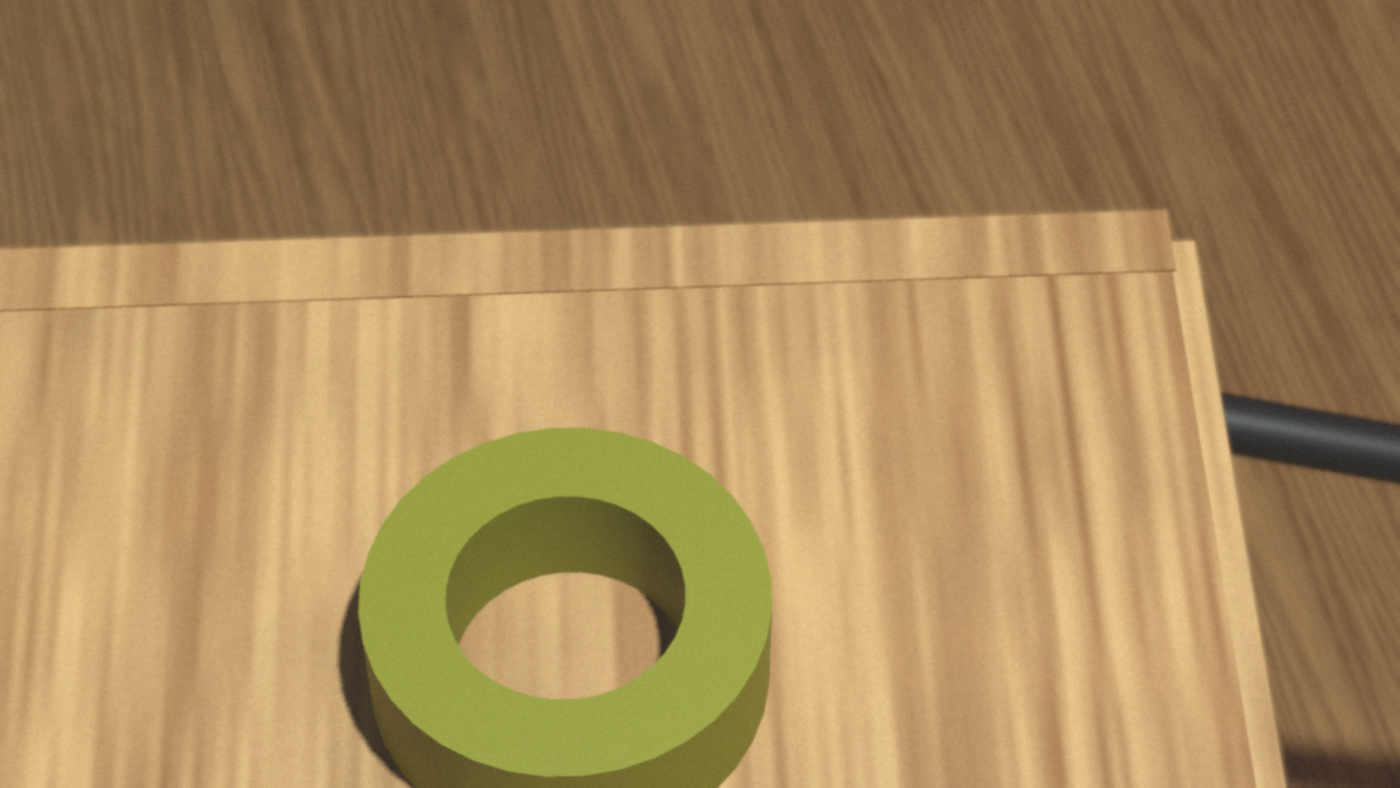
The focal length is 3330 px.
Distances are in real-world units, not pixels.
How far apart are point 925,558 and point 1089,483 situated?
0.089 ft

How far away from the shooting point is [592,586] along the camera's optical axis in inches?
18.34

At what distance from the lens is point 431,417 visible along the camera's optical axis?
0.483 m

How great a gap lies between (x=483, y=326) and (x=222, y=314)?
0.128 ft

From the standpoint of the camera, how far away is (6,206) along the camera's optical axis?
3.285ft

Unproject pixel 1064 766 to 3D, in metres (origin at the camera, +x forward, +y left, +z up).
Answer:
(0.449, -0.049, -0.050)

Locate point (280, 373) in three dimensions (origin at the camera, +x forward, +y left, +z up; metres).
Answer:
(0.488, 0.061, 0.003)

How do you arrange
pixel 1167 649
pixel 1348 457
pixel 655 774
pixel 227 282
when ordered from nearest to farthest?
pixel 655 774, pixel 1167 649, pixel 227 282, pixel 1348 457

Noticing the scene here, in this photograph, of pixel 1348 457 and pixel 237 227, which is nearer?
pixel 1348 457

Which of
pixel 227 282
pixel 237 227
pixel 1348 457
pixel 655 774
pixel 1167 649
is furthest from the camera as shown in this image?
pixel 237 227

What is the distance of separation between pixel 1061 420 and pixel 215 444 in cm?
12.2

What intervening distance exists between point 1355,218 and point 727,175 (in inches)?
7.45

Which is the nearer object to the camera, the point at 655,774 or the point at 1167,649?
the point at 655,774

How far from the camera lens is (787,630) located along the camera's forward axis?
462 millimetres

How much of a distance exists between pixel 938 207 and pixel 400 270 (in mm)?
518

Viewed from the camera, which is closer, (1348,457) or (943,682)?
(943,682)

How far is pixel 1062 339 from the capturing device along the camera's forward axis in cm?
49.1

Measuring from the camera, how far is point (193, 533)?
1.545 feet

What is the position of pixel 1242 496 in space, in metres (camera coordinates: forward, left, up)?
(0.940, -0.153, -0.029)

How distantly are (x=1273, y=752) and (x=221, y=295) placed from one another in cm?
16.8

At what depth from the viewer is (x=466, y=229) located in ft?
3.269

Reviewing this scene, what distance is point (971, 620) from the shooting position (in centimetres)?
46.3

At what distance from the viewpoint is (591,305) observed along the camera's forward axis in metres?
0.495
